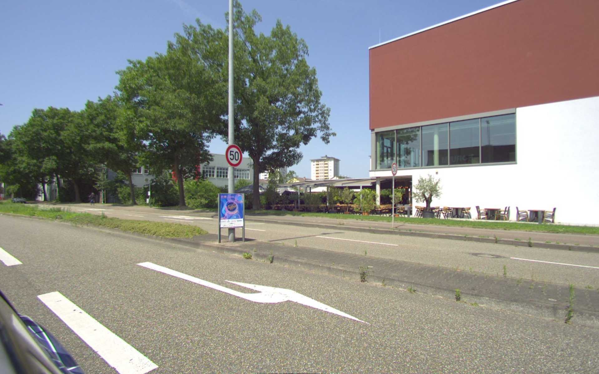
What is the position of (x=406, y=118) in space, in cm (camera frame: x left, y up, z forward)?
(-901, 525, 2503)

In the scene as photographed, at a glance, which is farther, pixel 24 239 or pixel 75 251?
pixel 24 239

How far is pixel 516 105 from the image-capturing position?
66.6 ft

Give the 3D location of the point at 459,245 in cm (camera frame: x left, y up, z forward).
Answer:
(-533, -188, 1007)

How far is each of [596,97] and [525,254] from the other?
624 inches

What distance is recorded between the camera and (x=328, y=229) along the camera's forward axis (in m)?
15.9

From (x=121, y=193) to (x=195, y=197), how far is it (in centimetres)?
1859

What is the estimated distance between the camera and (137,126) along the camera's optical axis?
27.3m

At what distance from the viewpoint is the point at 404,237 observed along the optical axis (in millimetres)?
12984

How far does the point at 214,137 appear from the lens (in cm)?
2970

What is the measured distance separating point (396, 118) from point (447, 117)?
3917 mm

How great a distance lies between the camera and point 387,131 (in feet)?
85.2

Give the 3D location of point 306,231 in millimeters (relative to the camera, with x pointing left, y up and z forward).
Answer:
(-522, -2026, 14152)

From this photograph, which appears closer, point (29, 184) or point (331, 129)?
point (331, 129)

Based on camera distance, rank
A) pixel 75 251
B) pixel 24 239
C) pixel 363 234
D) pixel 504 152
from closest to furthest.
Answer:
pixel 75 251, pixel 24 239, pixel 363 234, pixel 504 152

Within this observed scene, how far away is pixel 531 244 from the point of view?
34.3 ft

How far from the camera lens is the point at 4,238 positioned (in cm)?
1063

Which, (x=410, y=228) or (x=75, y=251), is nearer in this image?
(x=75, y=251)

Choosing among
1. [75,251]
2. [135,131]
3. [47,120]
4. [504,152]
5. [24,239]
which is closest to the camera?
[75,251]

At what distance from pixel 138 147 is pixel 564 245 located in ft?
105

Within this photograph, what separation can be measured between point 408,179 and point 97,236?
25412mm

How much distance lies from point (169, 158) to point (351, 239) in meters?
26.8

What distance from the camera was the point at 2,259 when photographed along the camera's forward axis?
7.12 m
